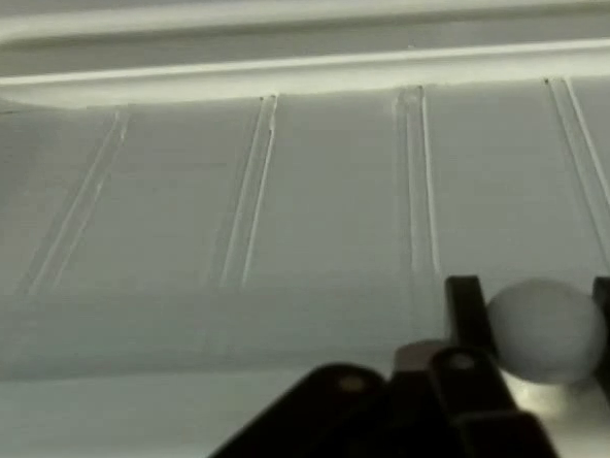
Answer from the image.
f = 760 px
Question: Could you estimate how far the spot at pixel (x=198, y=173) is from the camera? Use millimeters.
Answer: The spot at pixel (x=198, y=173) sits about 278 millimeters away.

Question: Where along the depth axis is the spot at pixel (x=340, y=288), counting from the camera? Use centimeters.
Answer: Approximately 23.2 centimeters.

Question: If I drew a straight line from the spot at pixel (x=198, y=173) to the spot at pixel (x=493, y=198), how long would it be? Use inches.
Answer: About 4.1 inches.

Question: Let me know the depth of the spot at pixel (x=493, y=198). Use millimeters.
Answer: Roughly 247 millimeters from the viewpoint.

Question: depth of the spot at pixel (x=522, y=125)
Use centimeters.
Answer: Around 27.0 centimeters.

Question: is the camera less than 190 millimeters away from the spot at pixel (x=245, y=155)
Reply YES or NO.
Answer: NO

